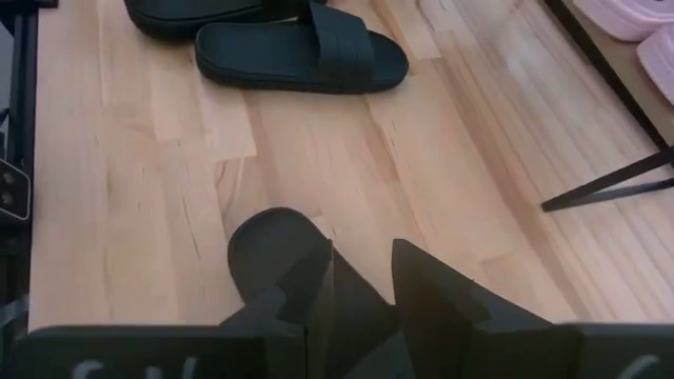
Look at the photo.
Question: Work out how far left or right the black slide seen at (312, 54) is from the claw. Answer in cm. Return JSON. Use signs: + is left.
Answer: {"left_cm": 3.8}

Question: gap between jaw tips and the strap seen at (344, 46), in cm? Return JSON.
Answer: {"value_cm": 30.6}

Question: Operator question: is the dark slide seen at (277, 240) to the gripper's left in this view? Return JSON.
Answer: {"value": true}

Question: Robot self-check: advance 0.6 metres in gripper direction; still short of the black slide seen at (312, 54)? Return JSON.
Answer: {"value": false}

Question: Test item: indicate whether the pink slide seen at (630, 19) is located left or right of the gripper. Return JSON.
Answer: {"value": "right"}

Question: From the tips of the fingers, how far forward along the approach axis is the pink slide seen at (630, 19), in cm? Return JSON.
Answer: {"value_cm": 21.8}

